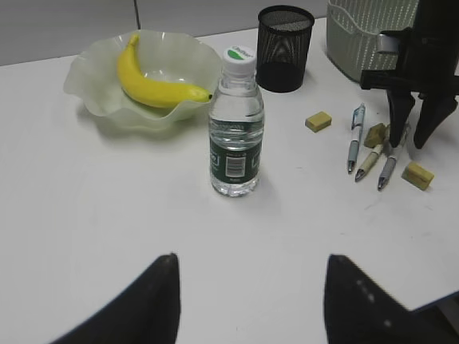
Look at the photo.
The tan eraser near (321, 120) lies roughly 18 inches from the fingertips.
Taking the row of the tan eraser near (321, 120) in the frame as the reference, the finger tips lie below it.
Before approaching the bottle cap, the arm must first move 0 inches to the left and 2 inches up.
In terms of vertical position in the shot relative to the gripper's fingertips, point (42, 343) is further down.
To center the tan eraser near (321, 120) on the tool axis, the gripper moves 4 inches to the right and 2 inches down.
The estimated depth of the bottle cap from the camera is 13 inches.
